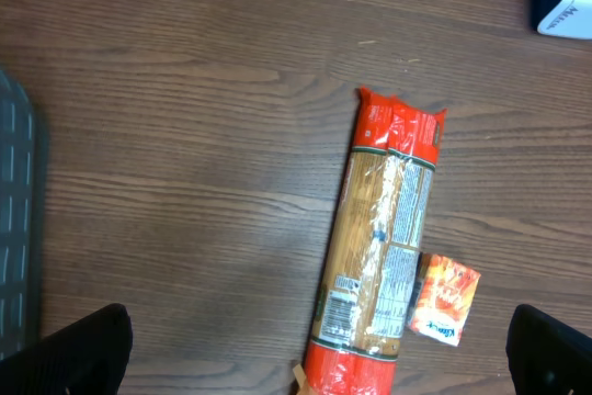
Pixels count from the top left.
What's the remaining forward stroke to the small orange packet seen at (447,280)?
20 cm

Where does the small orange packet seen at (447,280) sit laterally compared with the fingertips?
right by 12 cm

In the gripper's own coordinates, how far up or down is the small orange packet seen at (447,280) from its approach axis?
down by 14 cm

